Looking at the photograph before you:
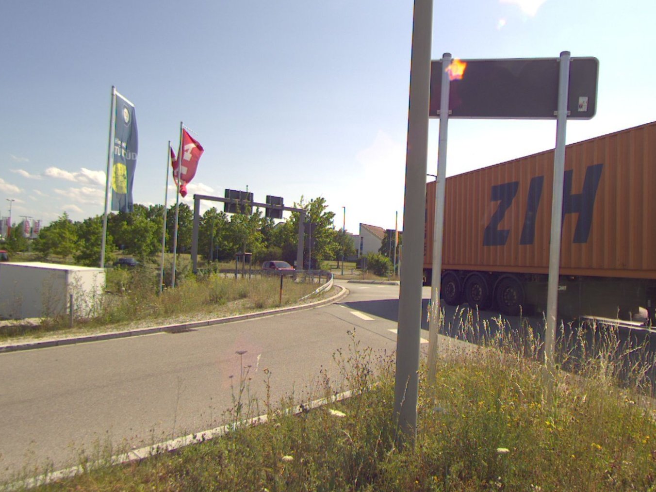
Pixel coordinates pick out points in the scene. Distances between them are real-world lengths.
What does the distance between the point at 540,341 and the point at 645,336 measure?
2602 mm

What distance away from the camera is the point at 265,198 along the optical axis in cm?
4703

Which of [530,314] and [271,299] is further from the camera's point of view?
[271,299]

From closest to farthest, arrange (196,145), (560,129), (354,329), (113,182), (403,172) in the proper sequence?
(403,172)
(560,129)
(354,329)
(113,182)
(196,145)

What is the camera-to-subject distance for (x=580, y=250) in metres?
10.4

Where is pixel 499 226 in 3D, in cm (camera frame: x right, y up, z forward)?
(461, 49, 1282)

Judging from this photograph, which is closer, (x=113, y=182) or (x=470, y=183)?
(x=470, y=183)

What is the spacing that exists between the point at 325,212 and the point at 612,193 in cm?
5507

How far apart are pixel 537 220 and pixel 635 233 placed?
2.59 metres

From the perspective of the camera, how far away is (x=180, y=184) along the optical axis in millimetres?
21144

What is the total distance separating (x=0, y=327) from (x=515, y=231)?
1211cm

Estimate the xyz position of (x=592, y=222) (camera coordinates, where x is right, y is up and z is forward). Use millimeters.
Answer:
(5595, 463, 10048)

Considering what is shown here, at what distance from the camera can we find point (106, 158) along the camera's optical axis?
16.8 metres

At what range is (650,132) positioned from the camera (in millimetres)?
8877

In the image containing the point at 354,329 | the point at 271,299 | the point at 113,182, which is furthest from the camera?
the point at 113,182

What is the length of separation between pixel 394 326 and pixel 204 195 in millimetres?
35569

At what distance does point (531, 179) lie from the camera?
1157cm

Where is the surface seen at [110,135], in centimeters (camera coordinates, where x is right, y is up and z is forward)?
(-763, 375, 1691)

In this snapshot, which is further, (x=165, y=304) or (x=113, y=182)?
(x=113, y=182)

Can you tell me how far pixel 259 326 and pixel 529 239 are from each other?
23.0 ft

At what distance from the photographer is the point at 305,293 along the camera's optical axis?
15.0m

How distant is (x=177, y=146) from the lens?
68.0ft

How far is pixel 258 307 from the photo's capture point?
1208cm
